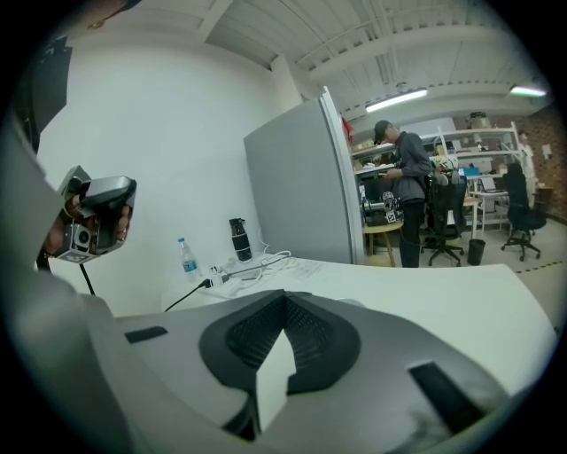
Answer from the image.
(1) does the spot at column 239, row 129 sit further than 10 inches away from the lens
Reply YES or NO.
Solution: YES
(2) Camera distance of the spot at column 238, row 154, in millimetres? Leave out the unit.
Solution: 829
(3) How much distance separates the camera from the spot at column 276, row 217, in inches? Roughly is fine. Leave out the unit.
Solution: 29
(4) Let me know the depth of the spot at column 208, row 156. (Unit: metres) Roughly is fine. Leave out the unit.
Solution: 0.68
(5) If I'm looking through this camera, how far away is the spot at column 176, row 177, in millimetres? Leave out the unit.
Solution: 559
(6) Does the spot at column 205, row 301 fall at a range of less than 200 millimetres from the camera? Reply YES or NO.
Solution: NO
